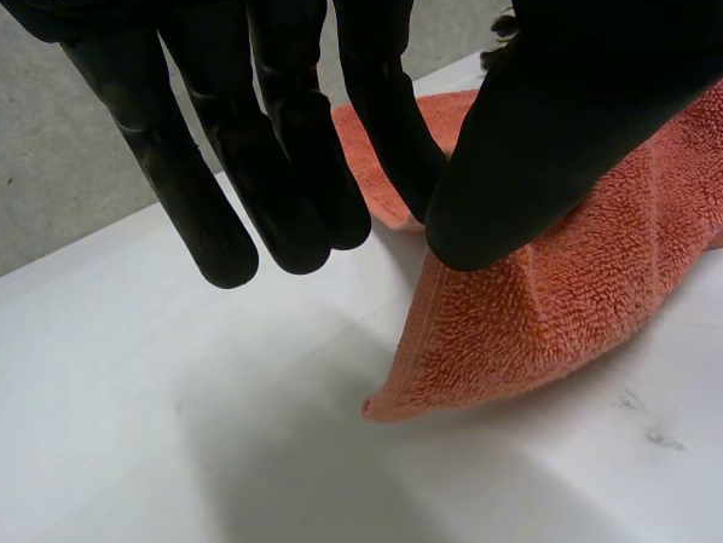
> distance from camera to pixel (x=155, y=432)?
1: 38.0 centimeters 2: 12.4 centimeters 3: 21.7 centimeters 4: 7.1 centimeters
3
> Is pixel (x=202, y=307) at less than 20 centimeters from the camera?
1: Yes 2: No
2
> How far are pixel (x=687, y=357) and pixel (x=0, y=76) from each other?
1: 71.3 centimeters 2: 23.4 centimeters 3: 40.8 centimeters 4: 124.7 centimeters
1
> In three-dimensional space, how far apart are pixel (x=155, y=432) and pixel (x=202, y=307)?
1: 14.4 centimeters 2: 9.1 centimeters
2
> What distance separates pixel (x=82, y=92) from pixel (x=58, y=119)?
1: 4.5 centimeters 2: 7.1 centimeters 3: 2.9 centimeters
1
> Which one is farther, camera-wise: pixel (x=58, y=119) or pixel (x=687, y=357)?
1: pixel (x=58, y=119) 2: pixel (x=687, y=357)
1
